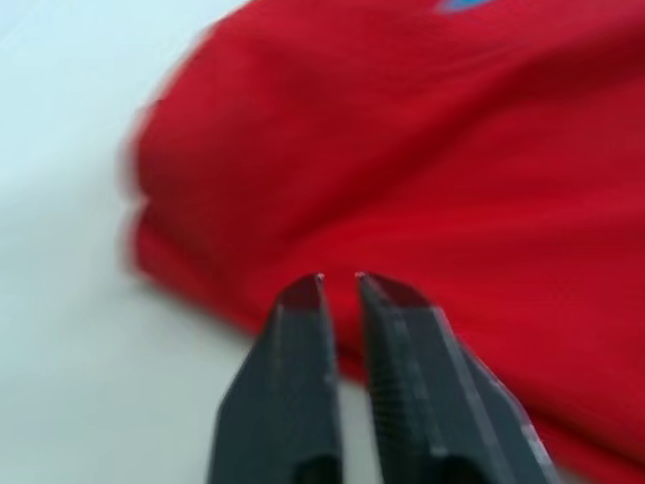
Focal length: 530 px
Prompt: Let me know the depth of the spot at pixel (x=479, y=408). Say it as you would aloud.
Response: Six centimetres.

Prompt: What's the depth to the spot at pixel (x=411, y=102)? Say it as you would aloud.
Response: Twelve centimetres.

Prompt: What's the range from the camera to the spot at pixel (x=285, y=356)? Say it as you would aloud.
Response: Seven centimetres.

Prompt: I want the one farther from the camera, the spot at pixel (x=249, y=390) or the spot at pixel (x=497, y=132).
Response: The spot at pixel (x=497, y=132).

Prompt: If I'm looking through this camera, how far away is the spot at pixel (x=492, y=55)? Say it as you would aloud.
Response: Thirteen centimetres.

